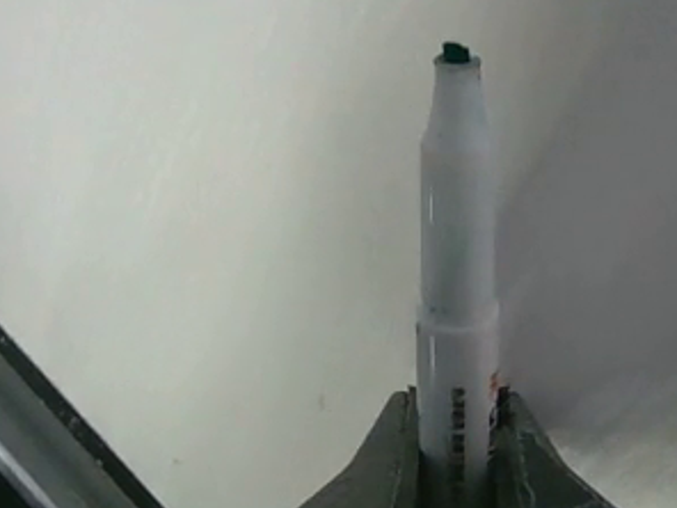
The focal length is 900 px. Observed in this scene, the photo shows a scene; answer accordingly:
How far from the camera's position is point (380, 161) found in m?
0.145

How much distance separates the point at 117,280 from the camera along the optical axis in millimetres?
209

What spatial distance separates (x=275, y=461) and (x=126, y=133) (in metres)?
0.075

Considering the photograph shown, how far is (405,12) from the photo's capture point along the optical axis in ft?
0.432

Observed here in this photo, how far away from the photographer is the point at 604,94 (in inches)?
4.56

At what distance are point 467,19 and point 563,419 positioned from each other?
0.209 feet

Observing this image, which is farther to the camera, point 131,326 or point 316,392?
point 131,326

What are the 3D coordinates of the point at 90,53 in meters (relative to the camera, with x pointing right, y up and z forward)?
(-0.047, 0.038, 0.184)

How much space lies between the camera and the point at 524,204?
129 millimetres

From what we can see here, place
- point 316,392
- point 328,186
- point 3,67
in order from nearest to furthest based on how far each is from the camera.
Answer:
point 328,186 < point 316,392 < point 3,67

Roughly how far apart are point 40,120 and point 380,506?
14.1 cm

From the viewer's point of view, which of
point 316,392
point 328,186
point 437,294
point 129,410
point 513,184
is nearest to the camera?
point 437,294

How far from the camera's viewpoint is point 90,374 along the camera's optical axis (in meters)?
0.233

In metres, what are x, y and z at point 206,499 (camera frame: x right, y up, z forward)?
(-0.031, -0.060, 0.221)

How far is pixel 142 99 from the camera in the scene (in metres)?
0.178

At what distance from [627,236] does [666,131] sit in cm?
1.6

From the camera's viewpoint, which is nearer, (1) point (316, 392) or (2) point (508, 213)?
(2) point (508, 213)

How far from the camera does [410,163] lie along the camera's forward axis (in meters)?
0.141

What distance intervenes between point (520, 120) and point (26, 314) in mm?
161

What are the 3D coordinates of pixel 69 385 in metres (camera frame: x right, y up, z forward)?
(-0.069, -0.034, 0.242)

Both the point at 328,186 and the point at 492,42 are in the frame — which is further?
the point at 328,186

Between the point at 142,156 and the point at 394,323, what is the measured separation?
64 millimetres

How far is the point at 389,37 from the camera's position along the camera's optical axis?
5.32 inches
